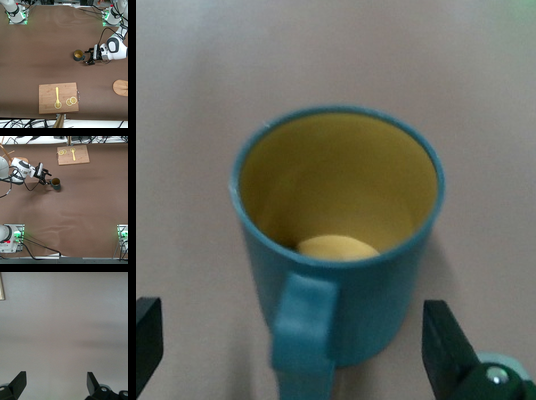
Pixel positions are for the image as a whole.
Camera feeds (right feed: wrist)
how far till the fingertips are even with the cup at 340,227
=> The cup at 340,227 is 8.9 centimeters ahead.
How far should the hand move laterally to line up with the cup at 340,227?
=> Around 2.1 centimeters to the right.
